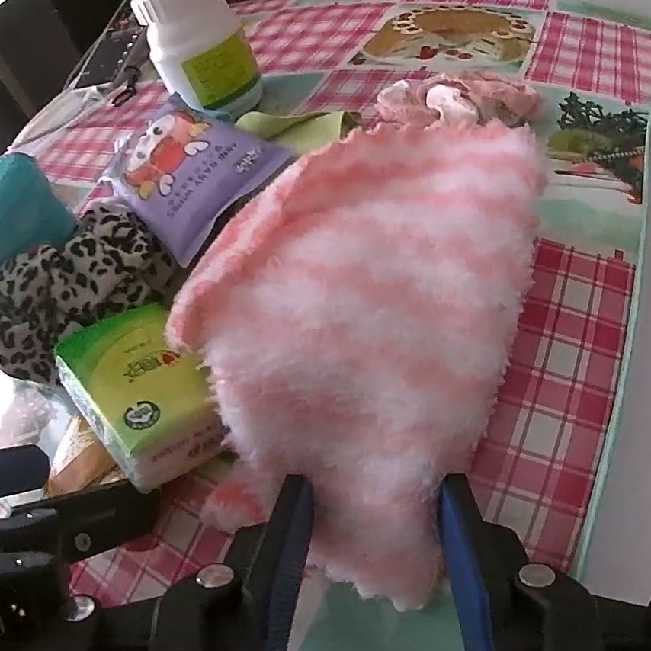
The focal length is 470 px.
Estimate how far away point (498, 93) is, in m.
0.18
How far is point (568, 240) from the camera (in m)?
0.17
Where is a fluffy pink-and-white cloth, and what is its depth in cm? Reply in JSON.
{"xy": [351, 314], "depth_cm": 11.7}
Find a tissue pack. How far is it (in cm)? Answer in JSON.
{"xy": [143, 397], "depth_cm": 12.9}
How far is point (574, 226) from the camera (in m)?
0.17
